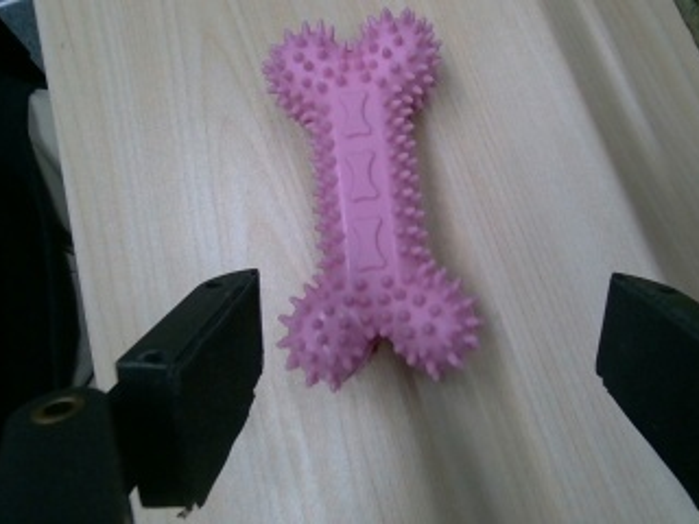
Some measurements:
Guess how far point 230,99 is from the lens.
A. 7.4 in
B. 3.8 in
A. 7.4 in

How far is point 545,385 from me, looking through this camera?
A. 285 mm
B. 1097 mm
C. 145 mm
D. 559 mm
C. 145 mm

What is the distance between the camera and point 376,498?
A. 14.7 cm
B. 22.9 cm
A. 14.7 cm

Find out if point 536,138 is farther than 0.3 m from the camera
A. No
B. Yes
A. No

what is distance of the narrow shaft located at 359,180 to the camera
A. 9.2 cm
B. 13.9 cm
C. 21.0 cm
B. 13.9 cm

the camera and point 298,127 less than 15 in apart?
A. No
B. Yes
B. Yes

